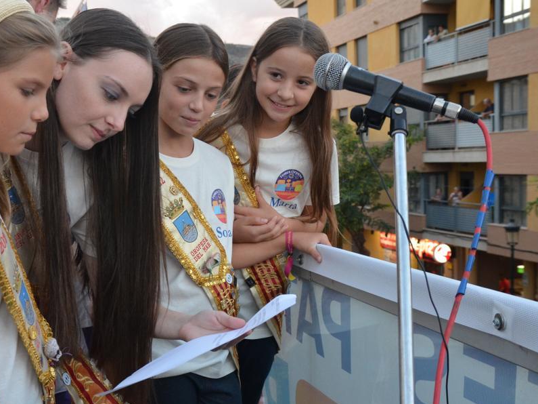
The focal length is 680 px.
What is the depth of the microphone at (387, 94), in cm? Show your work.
Opposite edges: (320, 56), (476, 122)
Real size across the line of sight ≈ 36.9 cm
Size in the image = √((476 - 320)² + (122 - 56)²) = 169 px
Distance = focal length × real size / size in the image = 680 × 36.9 / 169 = 148.5 cm
